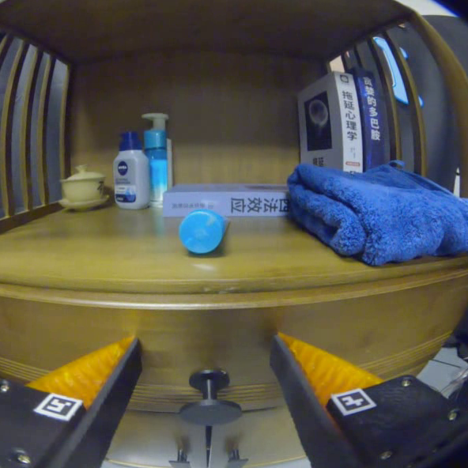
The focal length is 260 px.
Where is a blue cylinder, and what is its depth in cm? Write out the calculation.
Position in the image: (201, 231)
Edge pixels: (180, 225), (223, 239)
Apparent size = √((223 − 180)² + (239 − 225)²) = 45 px
Real size ≈ 3.2 cm
Depth = focal length × real size / apparent size = 260 × 3.2 / 45 = 18.5 cm
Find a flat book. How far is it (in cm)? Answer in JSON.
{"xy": [224, 201], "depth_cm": 32.1}
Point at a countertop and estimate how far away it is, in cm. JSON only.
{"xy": [90, 254], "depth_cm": 19.2}
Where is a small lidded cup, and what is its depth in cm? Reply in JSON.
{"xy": [83, 187], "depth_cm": 37.4}
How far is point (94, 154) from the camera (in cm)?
44.4
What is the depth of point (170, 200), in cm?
32.0
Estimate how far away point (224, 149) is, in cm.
45.4
